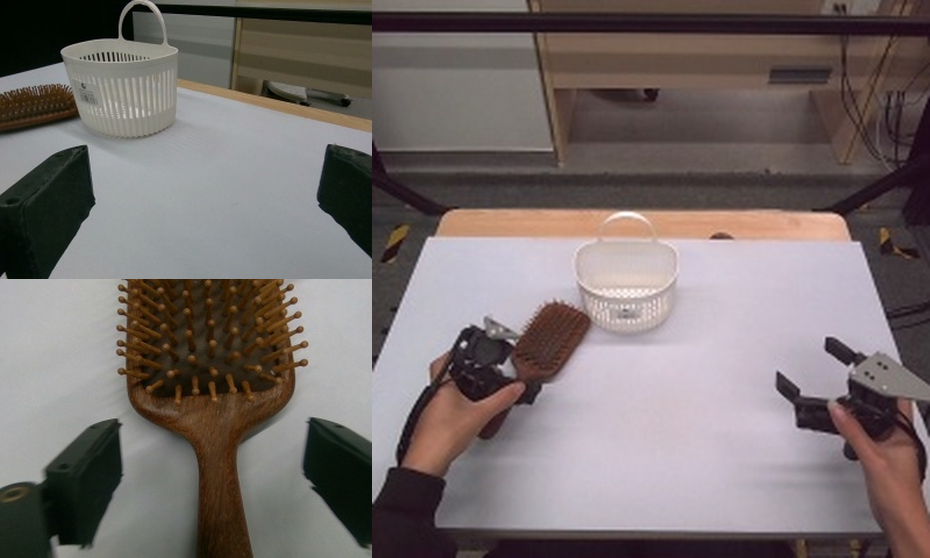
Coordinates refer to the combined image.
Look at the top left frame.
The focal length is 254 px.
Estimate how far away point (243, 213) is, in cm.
21.9
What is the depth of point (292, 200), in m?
0.231
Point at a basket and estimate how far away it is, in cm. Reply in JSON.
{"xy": [123, 92], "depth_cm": 29.4}
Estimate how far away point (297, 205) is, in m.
0.226
